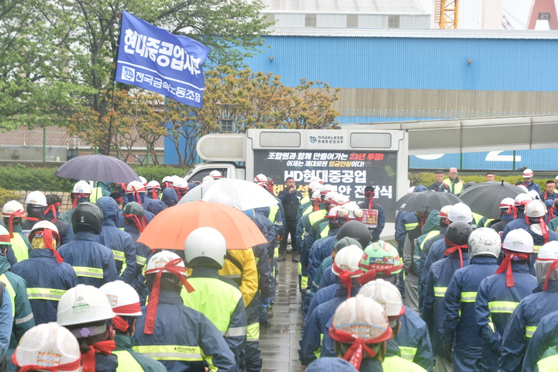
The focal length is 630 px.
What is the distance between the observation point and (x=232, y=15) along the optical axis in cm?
2570

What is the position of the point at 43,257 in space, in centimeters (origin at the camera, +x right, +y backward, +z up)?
(-211, -567, -64)

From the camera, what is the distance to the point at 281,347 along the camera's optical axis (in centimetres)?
830

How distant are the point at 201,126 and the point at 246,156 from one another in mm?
11546

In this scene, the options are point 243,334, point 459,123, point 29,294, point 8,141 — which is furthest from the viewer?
point 8,141

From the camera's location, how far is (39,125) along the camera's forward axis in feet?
69.2

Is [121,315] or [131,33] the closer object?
[121,315]

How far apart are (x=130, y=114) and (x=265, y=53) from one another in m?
14.7

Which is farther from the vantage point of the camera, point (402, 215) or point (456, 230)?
point (402, 215)

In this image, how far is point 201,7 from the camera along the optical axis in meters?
25.4

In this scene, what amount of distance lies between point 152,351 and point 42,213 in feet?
15.5

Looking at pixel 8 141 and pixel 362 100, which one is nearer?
pixel 8 141

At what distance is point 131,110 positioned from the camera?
24.7 metres

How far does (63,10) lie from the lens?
22594 millimetres

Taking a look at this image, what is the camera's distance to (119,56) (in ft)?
36.1

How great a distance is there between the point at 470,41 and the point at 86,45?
80.5 feet

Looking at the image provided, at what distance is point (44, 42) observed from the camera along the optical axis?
20.2 meters

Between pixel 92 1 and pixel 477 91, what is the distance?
80.1ft

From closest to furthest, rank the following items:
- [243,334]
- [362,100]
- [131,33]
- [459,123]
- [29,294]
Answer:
1. [243,334]
2. [29,294]
3. [131,33]
4. [459,123]
5. [362,100]

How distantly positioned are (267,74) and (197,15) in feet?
13.6

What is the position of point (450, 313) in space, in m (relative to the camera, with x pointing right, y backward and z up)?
(1.56, -5.75, -1.16)

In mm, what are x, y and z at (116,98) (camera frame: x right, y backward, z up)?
(-6246, -24422, 3354)

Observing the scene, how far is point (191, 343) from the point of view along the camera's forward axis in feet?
12.5
